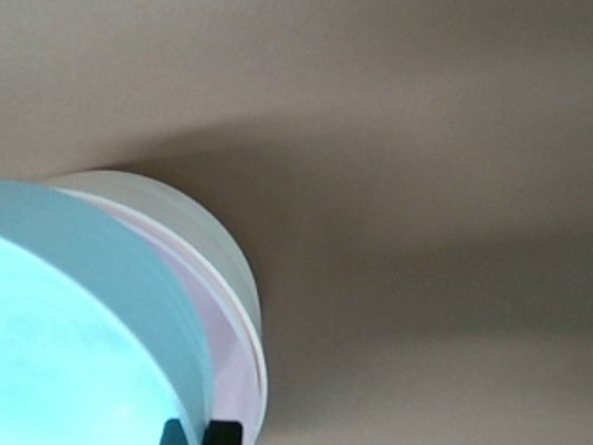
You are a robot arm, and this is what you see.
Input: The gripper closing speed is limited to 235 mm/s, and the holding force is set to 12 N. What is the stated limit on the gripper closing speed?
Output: 235 mm/s
Input: Which has the lower depth value, the spot at pixel x=357, y=23 or the spot at pixel x=381, y=278? Return JSON.
Output: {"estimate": "spot at pixel x=357, y=23"}
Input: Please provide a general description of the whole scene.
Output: The photo shows round, smooth items in light blue and pale pink or white, nested together at the lower left and partly cut off by the frame. The rest of the view is a plain brownish surface with soft shadows. Small dark tips are visible at the bottom edge, near the rims.
Input: Can you measure the pale pink glossy bowl at x=235, y=310 to the spot at pixel x=231, y=136? Report lengths in mm. Return JSON.
Output: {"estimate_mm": 57}
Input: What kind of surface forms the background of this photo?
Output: A plain, brownish surface
Input: Compute the depth of the pale pink glossy bowl at x=235, y=310 in camera coordinates. Report lengths in mm. Return JSON.
Output: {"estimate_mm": 221}
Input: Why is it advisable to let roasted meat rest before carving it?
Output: Resting helps the meat retain its juices when it is carved.
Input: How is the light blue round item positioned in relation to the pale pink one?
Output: The light blue item is nested inside the pale pink one.
